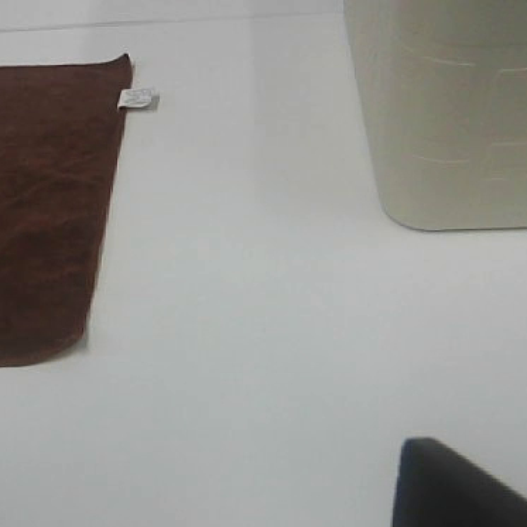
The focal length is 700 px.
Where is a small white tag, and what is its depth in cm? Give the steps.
Pixel: (141, 98)
Edge pixels: (119, 98), (156, 98)
Apparent size = 156 - 119 = 37 px
Actual size ≈ 3.0 cm
Distance = focal length · actual size / apparent size = 700 · 3.0 / 37 = 56.8 cm
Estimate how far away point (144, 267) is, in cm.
47.3
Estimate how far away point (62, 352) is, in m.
0.436
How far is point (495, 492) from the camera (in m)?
0.097
